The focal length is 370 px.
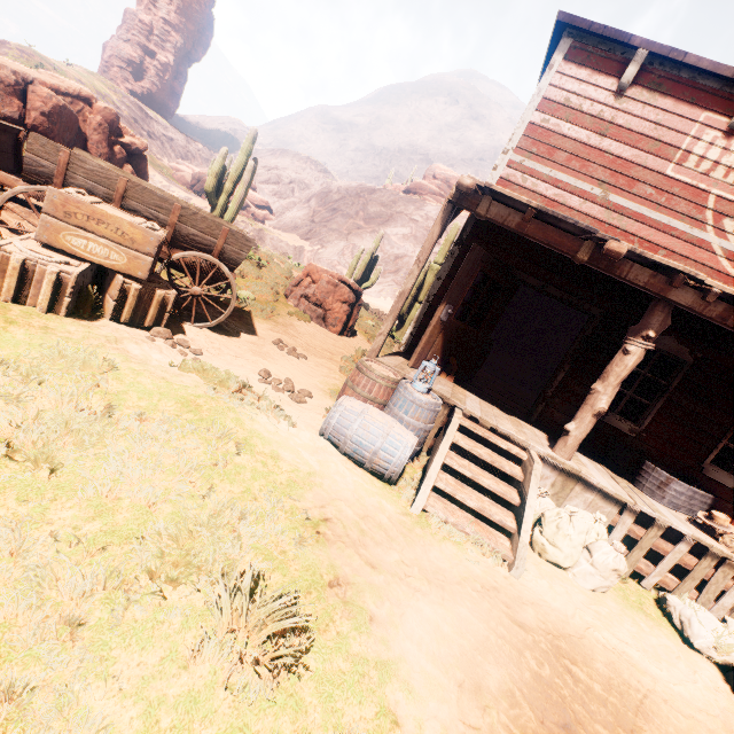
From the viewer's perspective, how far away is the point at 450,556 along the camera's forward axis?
3504 millimetres

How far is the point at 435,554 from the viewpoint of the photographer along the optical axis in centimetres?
342

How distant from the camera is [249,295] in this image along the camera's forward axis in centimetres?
868

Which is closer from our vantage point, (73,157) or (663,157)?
(73,157)

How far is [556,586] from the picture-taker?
4.01 meters

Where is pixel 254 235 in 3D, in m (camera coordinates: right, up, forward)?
(-10.48, 12.18, 34.03)

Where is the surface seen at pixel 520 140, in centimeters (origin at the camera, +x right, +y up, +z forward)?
(273, 404, 654)

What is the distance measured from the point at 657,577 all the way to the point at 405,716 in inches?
189

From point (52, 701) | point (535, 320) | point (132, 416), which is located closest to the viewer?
point (52, 701)

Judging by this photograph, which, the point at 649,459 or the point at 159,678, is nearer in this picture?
the point at 159,678

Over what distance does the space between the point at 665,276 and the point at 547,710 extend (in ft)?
15.1

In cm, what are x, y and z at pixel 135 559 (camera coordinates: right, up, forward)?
(-136, -113, 216)

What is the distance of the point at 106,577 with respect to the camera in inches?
80.6

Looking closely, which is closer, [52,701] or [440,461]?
[52,701]

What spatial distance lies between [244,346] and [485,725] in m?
5.20

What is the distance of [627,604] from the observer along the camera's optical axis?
442 cm

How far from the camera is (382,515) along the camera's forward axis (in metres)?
3.49

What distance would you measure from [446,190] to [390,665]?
51.7 m

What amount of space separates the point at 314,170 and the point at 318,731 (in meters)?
72.0

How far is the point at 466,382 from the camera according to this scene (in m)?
7.72

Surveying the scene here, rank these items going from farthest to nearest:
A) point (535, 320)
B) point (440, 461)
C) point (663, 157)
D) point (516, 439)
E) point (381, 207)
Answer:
point (381, 207)
point (535, 320)
point (663, 157)
point (516, 439)
point (440, 461)

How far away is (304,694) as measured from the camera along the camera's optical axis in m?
1.95

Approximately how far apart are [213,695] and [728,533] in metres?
6.59
